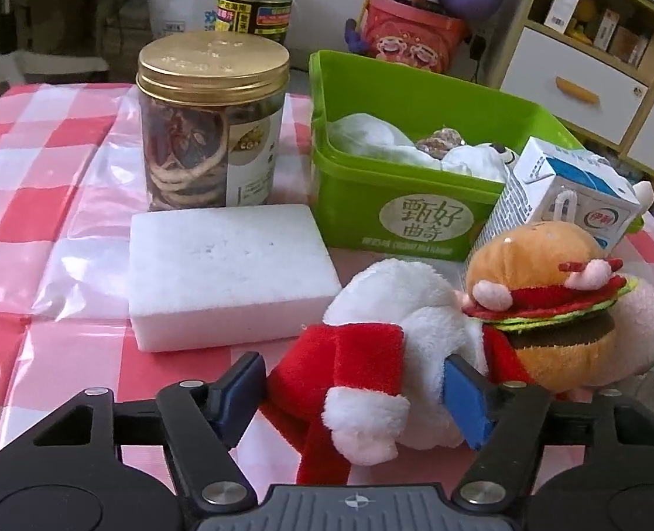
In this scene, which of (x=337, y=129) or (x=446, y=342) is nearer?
(x=446, y=342)

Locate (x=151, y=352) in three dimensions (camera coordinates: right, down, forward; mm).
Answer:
(-83, 41, 192)

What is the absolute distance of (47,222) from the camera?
0.236 metres

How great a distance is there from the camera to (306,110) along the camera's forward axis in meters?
0.400

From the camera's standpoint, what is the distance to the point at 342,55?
0.356 m

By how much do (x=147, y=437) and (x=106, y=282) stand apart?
15.1cm

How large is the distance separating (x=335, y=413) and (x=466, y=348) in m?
0.048

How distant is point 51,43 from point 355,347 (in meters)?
1.683

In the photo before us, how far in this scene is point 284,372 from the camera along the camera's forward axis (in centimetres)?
13.2

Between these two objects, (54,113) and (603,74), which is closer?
(54,113)

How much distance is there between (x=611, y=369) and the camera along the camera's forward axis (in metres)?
0.186

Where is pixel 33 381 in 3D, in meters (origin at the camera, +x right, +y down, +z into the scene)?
(-0.138, 0.054, 0.165)

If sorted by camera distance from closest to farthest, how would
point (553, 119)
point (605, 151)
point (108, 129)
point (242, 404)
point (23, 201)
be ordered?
point (242, 404) → point (23, 201) → point (108, 129) → point (553, 119) → point (605, 151)

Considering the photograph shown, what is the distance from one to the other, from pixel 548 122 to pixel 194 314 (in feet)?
1.249

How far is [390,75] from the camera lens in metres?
0.372

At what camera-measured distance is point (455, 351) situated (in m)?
0.134

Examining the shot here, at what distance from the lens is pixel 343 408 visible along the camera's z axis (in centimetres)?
12.0

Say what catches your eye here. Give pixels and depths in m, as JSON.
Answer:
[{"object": "table", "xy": [6, 277], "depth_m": 0.201}]
